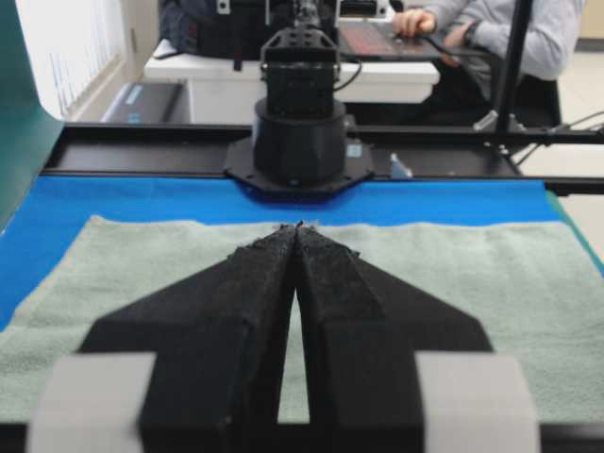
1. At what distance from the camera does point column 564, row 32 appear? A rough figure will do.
approximately 1.40m
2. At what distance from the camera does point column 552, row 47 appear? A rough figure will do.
approximately 1.41m
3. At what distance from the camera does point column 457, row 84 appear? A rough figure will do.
approximately 1.52m
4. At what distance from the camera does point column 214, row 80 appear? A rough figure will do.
approximately 1.40m
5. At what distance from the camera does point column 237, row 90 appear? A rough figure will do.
approximately 1.41m
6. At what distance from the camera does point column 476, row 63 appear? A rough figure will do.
approximately 1.50m
